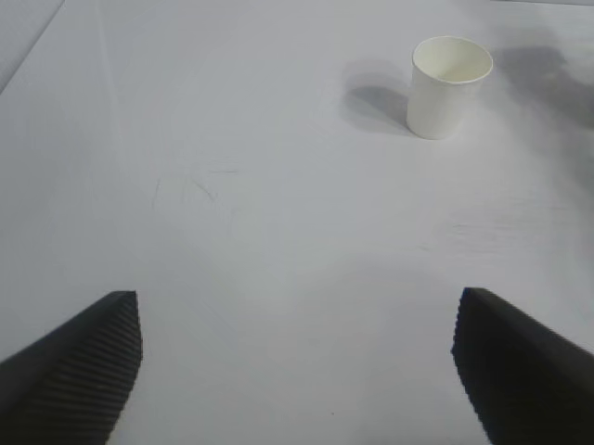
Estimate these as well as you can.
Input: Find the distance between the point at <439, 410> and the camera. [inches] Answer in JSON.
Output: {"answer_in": 13.4}
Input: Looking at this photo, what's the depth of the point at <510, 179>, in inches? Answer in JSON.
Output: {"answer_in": 18.8}
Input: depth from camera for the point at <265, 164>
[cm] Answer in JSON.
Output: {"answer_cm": 48.2}
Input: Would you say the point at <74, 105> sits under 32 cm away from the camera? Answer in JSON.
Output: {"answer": false}
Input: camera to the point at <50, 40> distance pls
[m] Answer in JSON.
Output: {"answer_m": 0.592}
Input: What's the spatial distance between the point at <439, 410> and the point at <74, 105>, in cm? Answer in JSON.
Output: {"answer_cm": 46.8}
